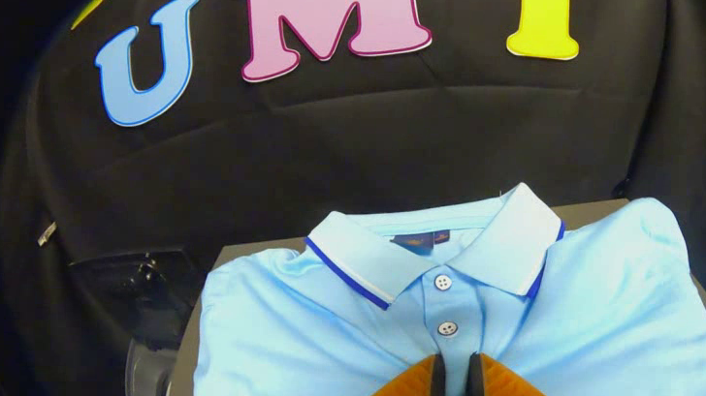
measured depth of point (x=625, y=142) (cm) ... 55.9
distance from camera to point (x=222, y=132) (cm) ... 62.5
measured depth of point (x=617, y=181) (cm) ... 62.8
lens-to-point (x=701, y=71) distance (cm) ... 31.6
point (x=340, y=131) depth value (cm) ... 62.7
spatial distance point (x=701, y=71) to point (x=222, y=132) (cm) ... 105.6
